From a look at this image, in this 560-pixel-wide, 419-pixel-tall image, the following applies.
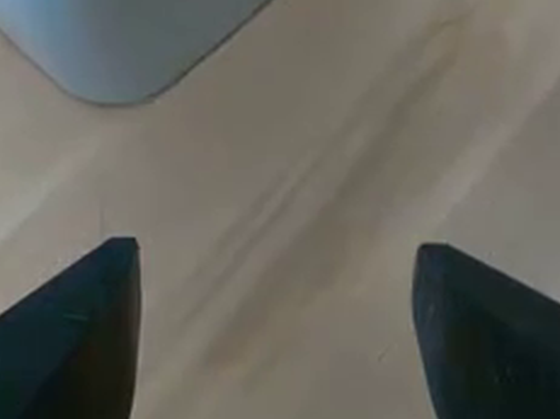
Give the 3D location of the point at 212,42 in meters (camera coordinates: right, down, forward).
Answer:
(-0.021, -0.052, 0.239)

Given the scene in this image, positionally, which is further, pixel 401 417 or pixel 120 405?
pixel 401 417

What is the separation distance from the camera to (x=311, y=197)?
22.6 cm

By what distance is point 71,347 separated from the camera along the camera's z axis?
7.3 cm

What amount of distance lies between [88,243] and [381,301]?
0.272 feet

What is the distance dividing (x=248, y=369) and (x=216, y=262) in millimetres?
30

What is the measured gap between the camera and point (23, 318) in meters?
0.079

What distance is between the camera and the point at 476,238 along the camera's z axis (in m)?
0.221

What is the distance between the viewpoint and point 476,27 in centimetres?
24.7

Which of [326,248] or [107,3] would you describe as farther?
[326,248]

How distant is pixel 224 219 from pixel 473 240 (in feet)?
0.226

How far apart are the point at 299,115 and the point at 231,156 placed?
0.024 m

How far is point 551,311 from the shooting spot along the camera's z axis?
86mm

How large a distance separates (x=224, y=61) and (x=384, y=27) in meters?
0.052

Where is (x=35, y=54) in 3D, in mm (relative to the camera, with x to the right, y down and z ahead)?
(-74, -47, 229)

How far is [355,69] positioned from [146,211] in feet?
0.254

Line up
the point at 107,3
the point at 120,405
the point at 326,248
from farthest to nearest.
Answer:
the point at 326,248
the point at 107,3
the point at 120,405

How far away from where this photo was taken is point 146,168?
230mm

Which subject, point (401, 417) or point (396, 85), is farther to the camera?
point (396, 85)

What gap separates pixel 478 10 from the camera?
0.250 metres

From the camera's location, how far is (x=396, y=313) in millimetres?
213

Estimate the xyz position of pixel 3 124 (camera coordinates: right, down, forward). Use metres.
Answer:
(-0.086, -0.026, 0.237)

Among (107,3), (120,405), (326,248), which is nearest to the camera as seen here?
(120,405)
